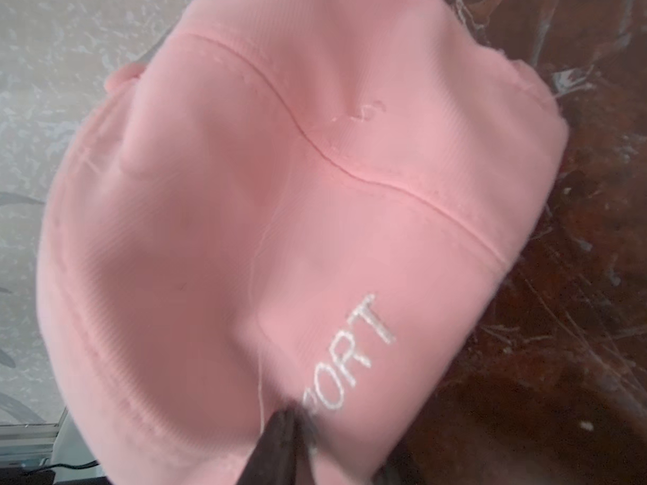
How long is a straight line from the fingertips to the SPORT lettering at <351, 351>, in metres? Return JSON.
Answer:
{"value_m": 0.02}
